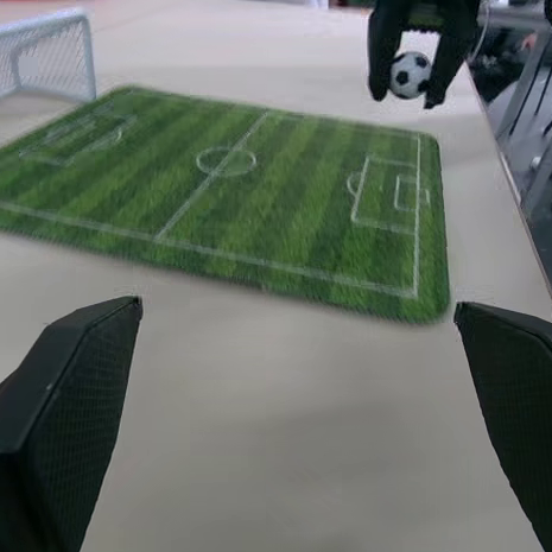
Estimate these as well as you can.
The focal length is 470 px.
(1) How far is the soccer ball at [412, 68] from where the picture was taken (inches)? Just the number.
Solution: 9.3
(2) From this photo, how wide is the soccer ball at [412, 68] (inches)? Just the number.
Solution: 0.7
